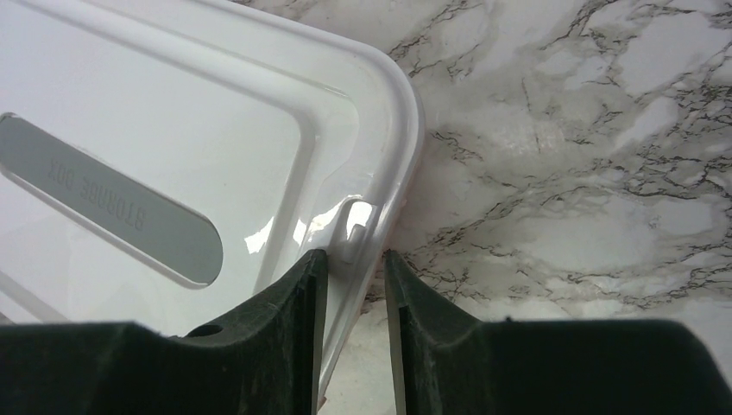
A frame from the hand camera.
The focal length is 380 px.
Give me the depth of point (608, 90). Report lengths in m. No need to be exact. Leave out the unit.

0.24

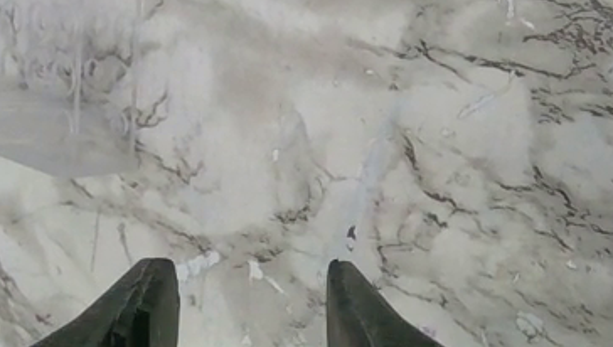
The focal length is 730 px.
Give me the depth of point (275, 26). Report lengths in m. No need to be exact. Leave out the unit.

0.24

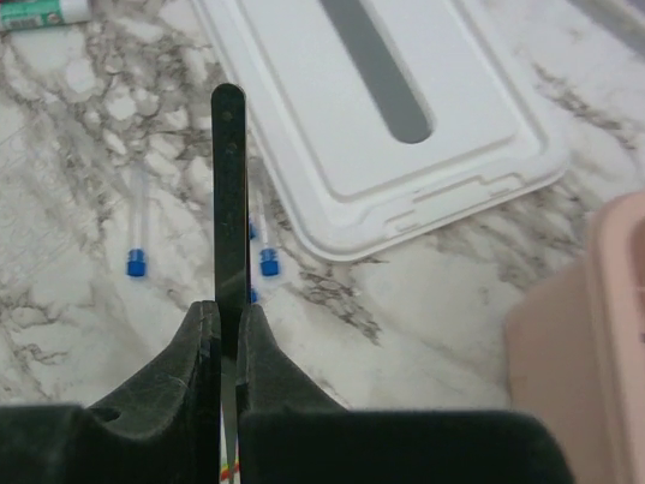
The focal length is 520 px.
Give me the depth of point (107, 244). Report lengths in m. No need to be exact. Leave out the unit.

0.35

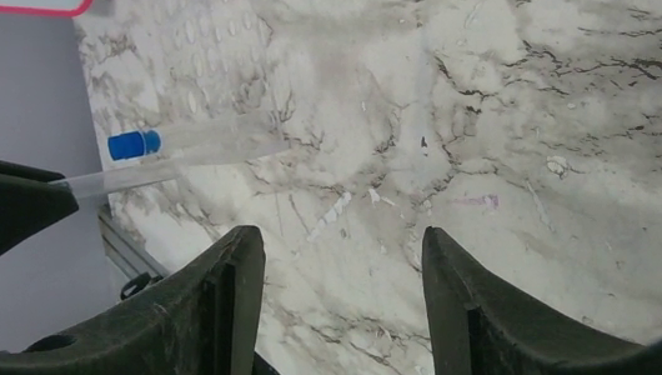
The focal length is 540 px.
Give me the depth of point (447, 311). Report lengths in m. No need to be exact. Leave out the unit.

0.10

